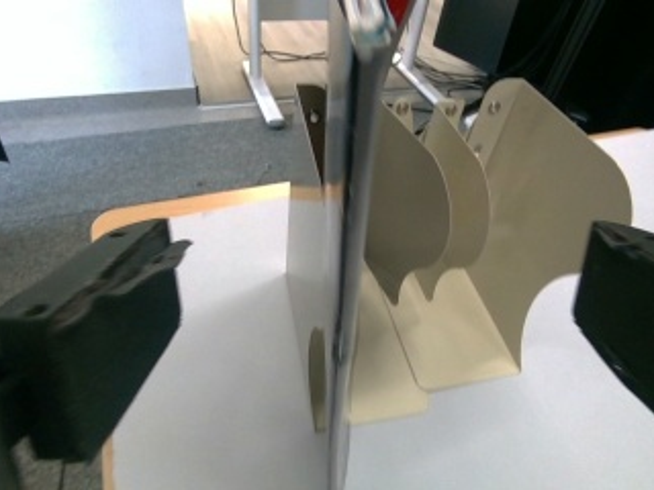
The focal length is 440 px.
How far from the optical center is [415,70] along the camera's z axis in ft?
6.939

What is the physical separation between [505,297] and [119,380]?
32.4 centimetres

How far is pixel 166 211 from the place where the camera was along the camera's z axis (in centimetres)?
44.6

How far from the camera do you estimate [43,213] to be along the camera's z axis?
127.7 centimetres

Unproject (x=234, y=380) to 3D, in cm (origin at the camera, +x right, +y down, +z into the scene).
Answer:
(-6.4, 9.4, 30.9)

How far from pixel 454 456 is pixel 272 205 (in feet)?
0.887

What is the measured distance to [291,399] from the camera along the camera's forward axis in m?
0.303

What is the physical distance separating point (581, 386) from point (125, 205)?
129.7 cm

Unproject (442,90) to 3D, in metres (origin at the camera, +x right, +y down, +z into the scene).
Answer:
(0.542, -0.722, 2.042)

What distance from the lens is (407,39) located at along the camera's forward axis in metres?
2.033

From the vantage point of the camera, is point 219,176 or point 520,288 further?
point 219,176

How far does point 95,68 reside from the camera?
151.3 centimetres

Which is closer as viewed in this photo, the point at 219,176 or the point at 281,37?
the point at 219,176

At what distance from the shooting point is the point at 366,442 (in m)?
0.287

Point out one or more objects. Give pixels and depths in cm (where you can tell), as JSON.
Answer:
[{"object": "magazine", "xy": [354, 205]}, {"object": "rack", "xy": [530, 205], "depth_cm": 30.5}]

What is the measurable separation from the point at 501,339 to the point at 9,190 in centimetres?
146.8

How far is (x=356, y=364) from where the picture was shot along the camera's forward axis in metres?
0.325

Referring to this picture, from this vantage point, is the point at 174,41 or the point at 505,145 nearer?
the point at 505,145
